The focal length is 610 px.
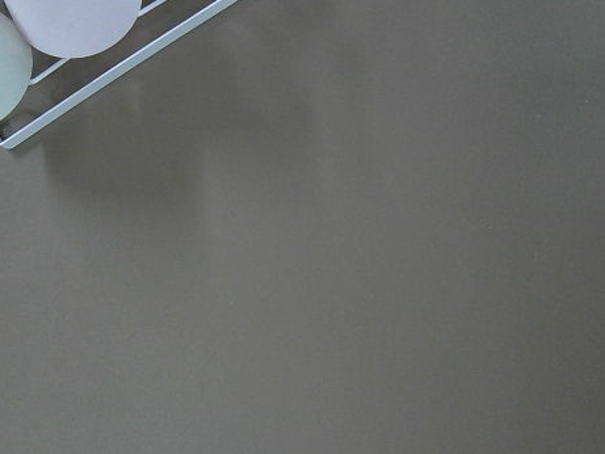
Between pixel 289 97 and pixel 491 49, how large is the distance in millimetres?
138

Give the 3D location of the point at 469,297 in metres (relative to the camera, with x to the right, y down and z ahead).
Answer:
(0.109, 0.046, 0.409)

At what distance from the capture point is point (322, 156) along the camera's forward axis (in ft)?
1.372

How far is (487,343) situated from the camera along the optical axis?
0.406 metres

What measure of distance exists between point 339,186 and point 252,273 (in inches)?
3.27

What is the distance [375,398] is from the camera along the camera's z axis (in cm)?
40.6

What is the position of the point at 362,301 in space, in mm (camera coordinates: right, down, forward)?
(40, 50, 410)

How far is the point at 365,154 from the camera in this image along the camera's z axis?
0.418 m

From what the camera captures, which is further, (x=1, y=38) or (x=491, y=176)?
(x=491, y=176)

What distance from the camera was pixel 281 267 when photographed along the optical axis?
0.414m

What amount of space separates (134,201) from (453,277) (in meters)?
0.222

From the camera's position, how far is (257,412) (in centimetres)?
40.7

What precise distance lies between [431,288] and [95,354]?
0.765 ft

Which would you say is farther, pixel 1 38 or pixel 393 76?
pixel 393 76

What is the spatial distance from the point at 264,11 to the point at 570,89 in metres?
0.211

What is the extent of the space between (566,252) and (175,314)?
0.859 ft

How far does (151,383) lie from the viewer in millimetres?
410

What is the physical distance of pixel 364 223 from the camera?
414 millimetres

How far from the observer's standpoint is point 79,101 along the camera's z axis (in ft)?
1.390

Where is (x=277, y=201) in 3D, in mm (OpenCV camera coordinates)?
(-17, -17, 417)
